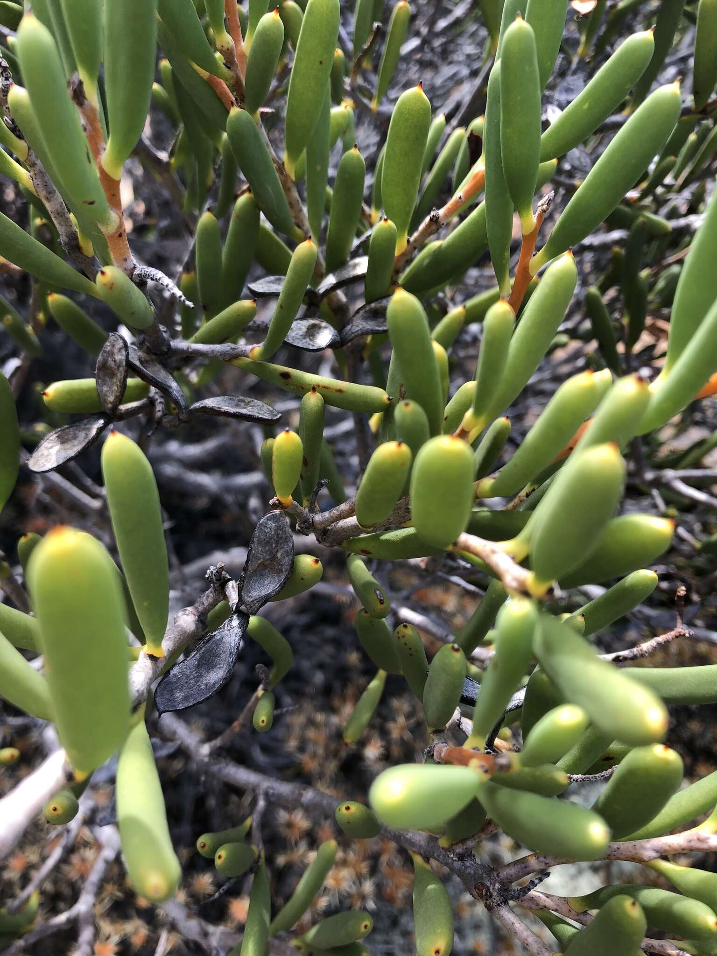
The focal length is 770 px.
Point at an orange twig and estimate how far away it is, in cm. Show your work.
Position in the image: (108, 188)
Edges: (85, 96), (129, 274)
Size in the image = √((129 − 85)² + (274 − 96)²) = 183 px
Physical size ≈ 3.8 cm
Distance from the camera = focal length × physical size / size in the image = 770 × 3.8 / 183 = 16.0 cm
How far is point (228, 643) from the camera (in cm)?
15.3
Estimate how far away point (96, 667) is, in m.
0.10
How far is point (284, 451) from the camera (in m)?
0.15
